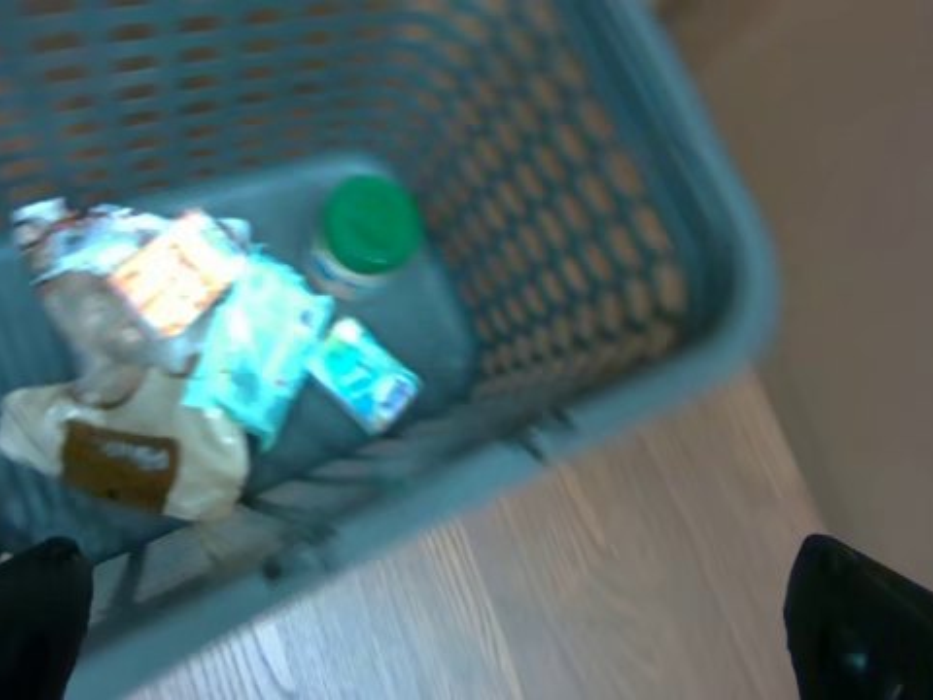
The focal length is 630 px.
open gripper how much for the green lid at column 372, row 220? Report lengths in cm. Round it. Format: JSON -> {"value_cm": 7}
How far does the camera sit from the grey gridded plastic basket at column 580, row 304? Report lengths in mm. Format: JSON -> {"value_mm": 402}
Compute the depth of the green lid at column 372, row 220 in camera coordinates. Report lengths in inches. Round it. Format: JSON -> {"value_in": 17}
